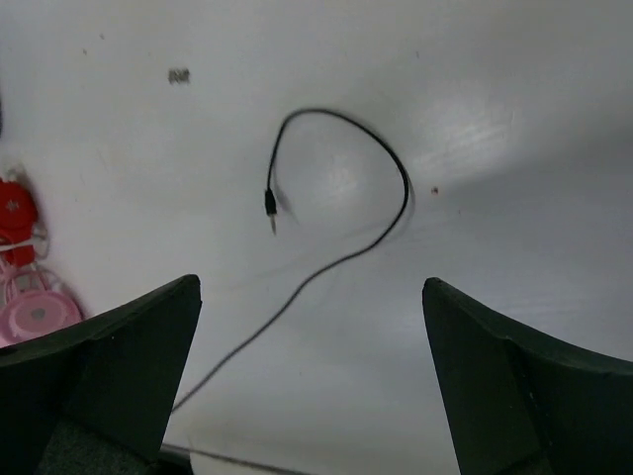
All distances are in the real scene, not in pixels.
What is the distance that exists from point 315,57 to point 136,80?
0.205 metres

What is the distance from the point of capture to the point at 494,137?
20.2 cm

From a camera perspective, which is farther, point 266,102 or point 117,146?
point 117,146

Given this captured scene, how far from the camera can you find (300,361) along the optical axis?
0.336 m

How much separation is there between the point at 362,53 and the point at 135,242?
34.0cm

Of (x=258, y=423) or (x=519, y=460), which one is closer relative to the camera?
(x=519, y=460)

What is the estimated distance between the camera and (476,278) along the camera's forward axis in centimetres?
22.8

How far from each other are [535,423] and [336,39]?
0.230 meters

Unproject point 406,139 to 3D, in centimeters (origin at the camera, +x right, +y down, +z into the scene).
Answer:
(4.8, -5.7, 22.9)

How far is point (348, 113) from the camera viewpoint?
0.246 meters

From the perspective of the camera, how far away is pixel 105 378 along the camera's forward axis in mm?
86

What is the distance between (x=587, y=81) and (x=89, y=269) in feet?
1.917

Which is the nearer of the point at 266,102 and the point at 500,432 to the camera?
the point at 500,432

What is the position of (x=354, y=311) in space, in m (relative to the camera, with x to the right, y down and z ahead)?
(0.022, 0.056, 0.286)

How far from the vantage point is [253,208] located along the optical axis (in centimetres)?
31.7

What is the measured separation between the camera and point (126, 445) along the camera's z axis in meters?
0.095

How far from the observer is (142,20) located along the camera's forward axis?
13.13 inches

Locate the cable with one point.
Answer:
(406, 192)
